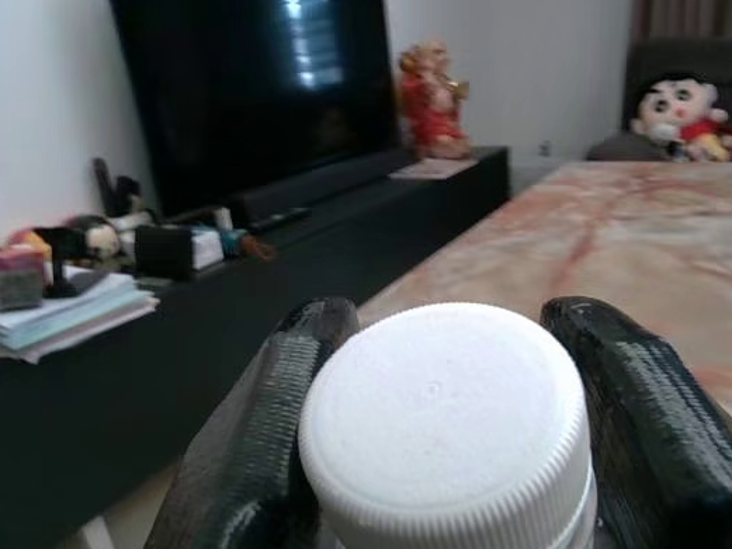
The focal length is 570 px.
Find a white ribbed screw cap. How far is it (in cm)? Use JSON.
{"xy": [444, 430], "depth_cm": 6.1}
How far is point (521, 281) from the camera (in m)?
0.522
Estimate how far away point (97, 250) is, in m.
1.145
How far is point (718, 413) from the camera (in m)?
0.063
